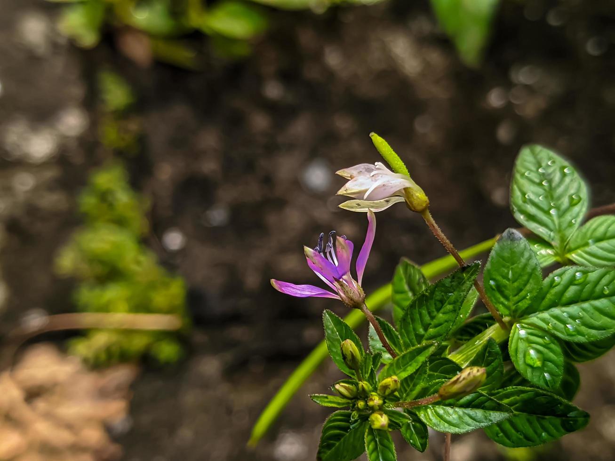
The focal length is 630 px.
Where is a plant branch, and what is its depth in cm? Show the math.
Location: (461, 264)
Opposite edges: (423, 210), (507, 328)
Size in the image = sqrt((507 - 423)^2 + (328 - 210)^2) = 145 px
Actual size: about 1.9 cm
Distance from the camera = focal length * actual size / size in the image = 630 * 1.9 / 145 = 8.3 cm
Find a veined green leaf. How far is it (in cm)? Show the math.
Location: (547, 194)
Opposite edges: (529, 146), (563, 252)
Size in the image = sqrt((563 - 529)^2 + (252 - 146)^2) = 111 px
Actual size: about 1.7 cm
Distance from the camera = focal length * actual size / size in the image = 630 * 1.7 / 111 = 9.6 cm
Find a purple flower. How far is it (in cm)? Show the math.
Location: (334, 268)
Opposite edges: (297, 297), (374, 233)
Size in the image = sqrt((374 - 297)^2 + (297 - 233)^2) = 100 px
Actual size: about 1.4 cm
Distance from the camera = focal length * actual size / size in the image = 630 * 1.4 / 100 = 8.8 cm
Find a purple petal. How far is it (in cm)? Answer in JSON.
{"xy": [366, 246], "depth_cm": 8.5}
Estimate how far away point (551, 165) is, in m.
0.100
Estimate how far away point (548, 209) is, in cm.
9.7
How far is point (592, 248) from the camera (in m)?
0.094
